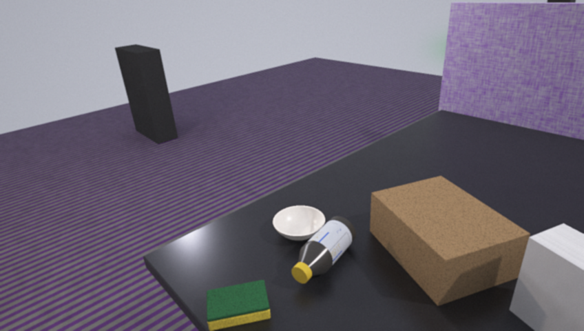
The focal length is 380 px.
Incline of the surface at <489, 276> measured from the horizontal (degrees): 90°
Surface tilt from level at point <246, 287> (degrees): 0°
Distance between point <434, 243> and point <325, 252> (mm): 165 mm
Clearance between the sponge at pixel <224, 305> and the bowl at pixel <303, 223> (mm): 110 mm
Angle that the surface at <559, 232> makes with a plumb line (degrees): 90°
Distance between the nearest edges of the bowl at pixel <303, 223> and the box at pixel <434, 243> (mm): 85 mm
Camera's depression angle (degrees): 27°
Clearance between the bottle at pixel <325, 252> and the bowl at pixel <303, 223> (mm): 7 mm
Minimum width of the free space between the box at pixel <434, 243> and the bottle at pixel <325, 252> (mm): 46 mm
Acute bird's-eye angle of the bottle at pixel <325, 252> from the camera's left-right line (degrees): 55°
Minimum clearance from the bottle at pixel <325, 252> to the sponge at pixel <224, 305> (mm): 44 mm
